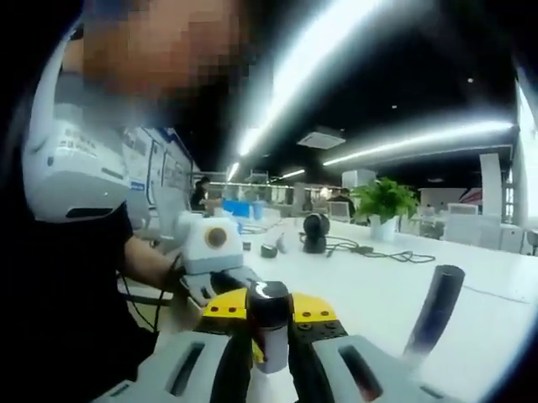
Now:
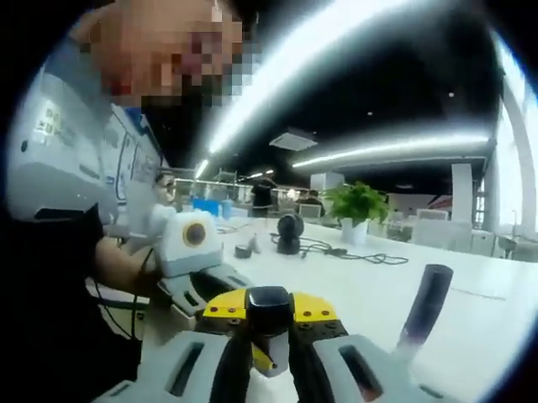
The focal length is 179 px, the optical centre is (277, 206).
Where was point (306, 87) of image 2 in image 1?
[327, 85]
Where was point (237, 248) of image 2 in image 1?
[263, 248]
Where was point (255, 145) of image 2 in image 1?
[283, 146]
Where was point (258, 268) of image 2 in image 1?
[282, 267]
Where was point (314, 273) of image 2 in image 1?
[337, 272]
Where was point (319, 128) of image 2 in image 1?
[346, 125]
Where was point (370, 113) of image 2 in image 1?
[394, 107]
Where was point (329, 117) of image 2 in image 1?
[354, 113]
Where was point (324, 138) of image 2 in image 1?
[351, 135]
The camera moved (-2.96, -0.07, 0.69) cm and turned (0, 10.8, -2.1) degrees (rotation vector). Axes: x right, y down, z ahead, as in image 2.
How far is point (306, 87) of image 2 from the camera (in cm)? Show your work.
Same point in image 1: (327, 85)
Lens distortion: too large to triangulate
Estimated depth ~ 210.6 cm
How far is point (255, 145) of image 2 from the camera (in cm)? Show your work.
Same point in image 1: (283, 146)
Lens distortion: small
Corrected for the turn = (283, 146) rotated by (0, -10.8, 2.1) degrees = (251, 145)
Parallax in x = 251 - 255 = -4 px, too small to triangulate
Estimated depth ~ 446.5 cm
